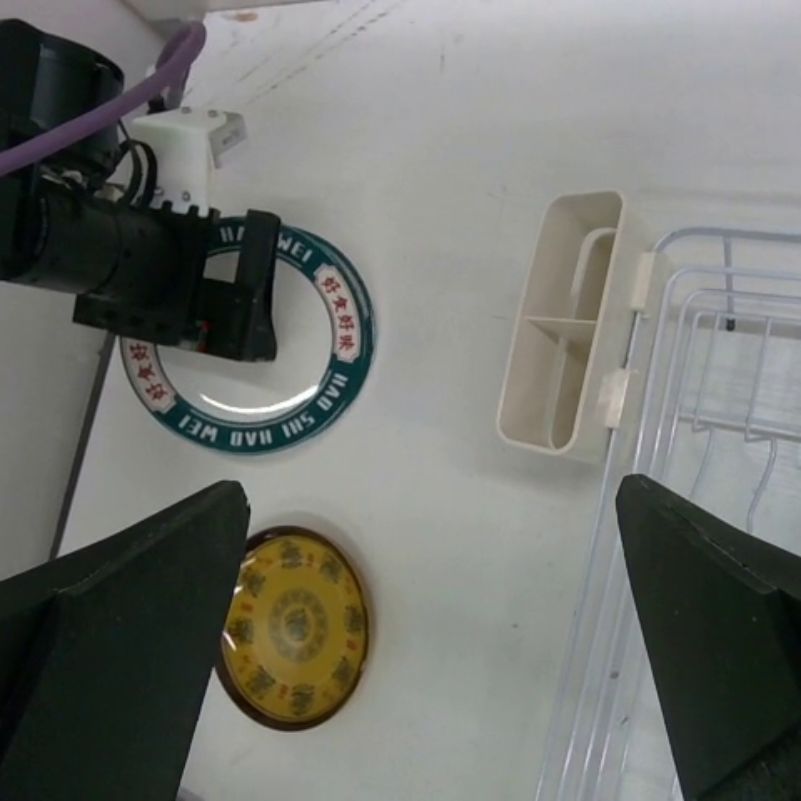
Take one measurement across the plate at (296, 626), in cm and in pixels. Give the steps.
Physical size ~ 14.5 cm
Edges: (272, 727), (323, 538)
Apparent size = sqrt((323 - 272)**2 + (727 - 538)**2) = 196 px
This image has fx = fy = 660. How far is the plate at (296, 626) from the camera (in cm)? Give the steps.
Distance = focal length * physical size / apparent size = 660 * 14.5 / 196 = 48.8 cm
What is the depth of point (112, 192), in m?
0.40
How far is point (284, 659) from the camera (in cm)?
50.6
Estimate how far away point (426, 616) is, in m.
0.47
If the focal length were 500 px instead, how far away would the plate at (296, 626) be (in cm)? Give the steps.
Distance = focal length * physical size / apparent size = 500 * 14.5 / 196 = 37.0 cm
